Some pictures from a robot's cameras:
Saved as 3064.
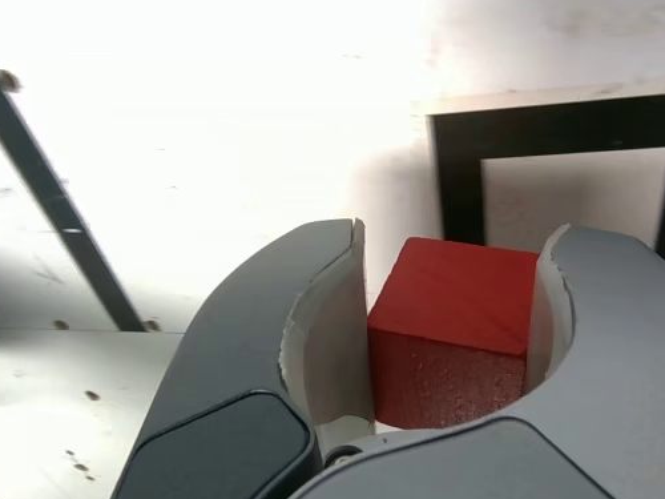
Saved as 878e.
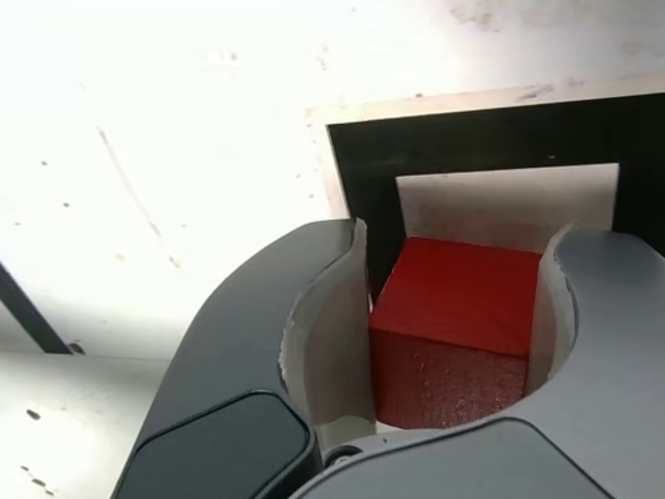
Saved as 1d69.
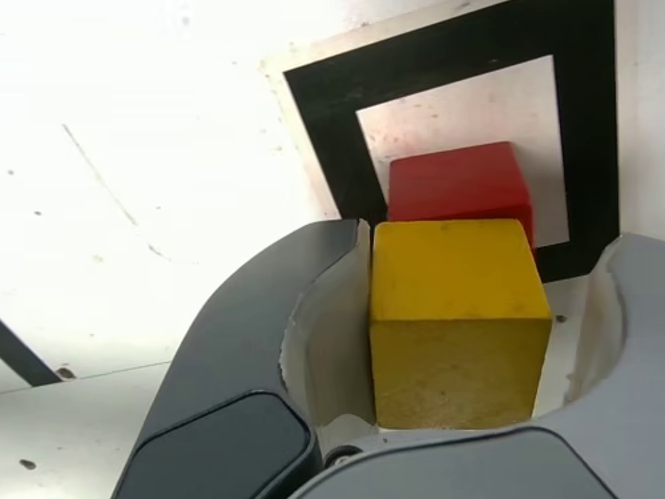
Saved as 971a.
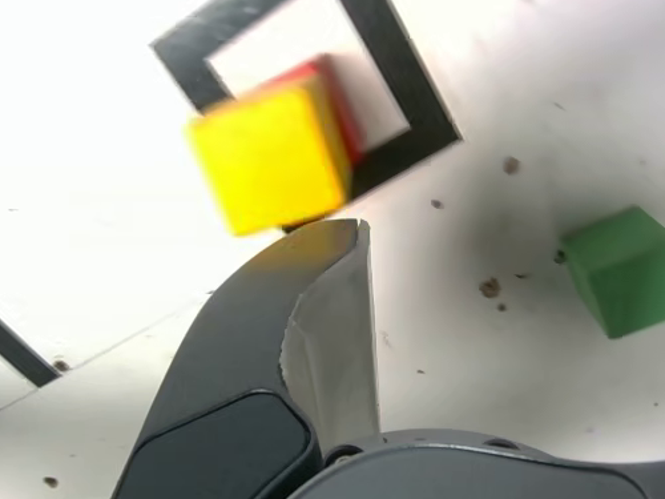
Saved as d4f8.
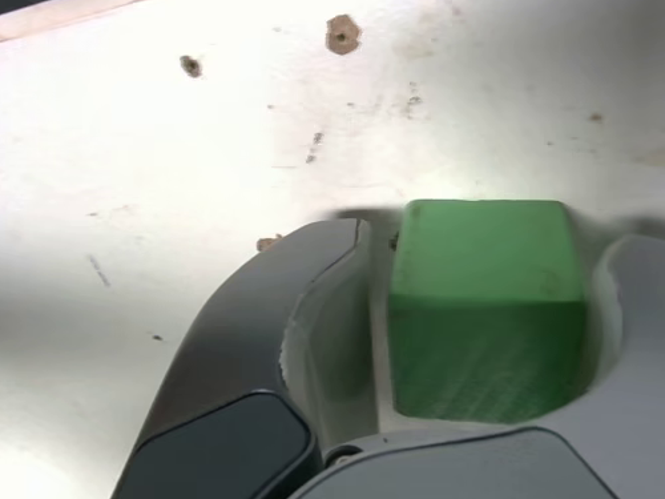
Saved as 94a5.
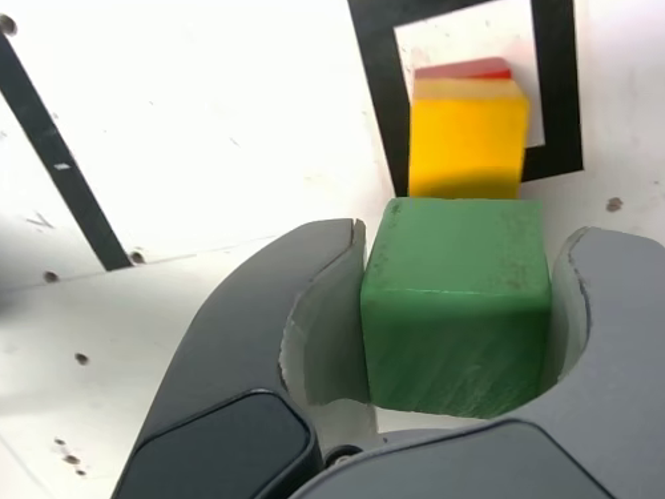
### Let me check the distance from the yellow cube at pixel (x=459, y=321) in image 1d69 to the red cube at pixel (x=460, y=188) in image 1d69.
5.5 cm.

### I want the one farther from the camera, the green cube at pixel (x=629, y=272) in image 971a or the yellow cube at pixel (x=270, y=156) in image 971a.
The green cube.

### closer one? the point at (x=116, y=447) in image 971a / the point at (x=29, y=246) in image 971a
The point at (x=29, y=246) in image 971a.

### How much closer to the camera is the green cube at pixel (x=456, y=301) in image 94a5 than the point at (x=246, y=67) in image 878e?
4.4 cm.

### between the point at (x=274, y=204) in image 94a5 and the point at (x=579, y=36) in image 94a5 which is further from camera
The point at (x=274, y=204) in image 94a5.

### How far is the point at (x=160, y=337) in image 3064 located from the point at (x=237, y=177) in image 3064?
12.5 cm.

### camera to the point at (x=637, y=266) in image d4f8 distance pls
8.5 cm.

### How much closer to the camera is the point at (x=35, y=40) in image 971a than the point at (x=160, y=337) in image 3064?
6.1 cm.

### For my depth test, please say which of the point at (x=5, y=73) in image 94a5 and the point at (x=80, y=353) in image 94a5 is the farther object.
The point at (x=80, y=353) in image 94a5.

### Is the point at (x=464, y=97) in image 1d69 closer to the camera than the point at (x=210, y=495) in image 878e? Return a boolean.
False

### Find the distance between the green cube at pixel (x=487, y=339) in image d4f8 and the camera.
10.8 cm.

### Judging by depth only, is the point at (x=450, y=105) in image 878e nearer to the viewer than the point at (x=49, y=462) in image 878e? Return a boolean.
True

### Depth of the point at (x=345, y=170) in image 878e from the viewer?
16.1 cm.

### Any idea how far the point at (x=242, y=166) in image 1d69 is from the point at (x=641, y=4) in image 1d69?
13.2 cm.

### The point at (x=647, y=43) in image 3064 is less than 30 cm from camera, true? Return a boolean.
True

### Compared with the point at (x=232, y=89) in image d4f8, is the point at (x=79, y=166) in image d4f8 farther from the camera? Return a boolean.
True

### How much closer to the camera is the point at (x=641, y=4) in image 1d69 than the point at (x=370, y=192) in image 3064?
6.4 cm.

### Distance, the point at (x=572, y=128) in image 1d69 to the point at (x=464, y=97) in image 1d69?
3.7 cm.

